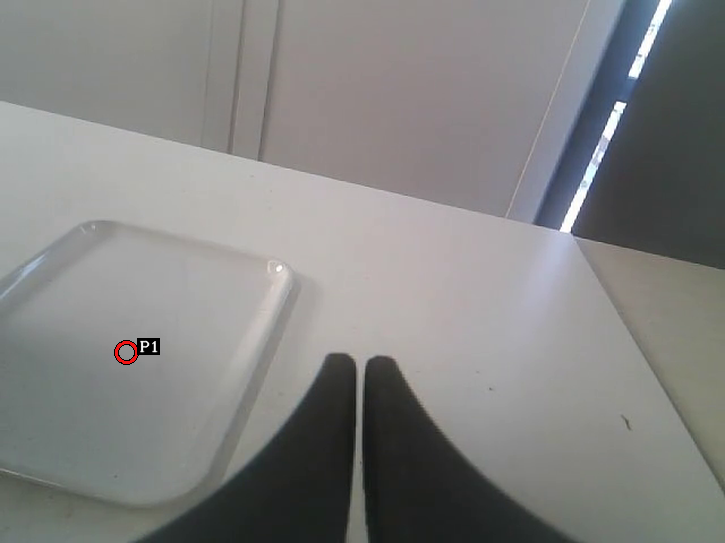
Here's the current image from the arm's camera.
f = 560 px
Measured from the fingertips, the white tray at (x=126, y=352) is 313mm away.
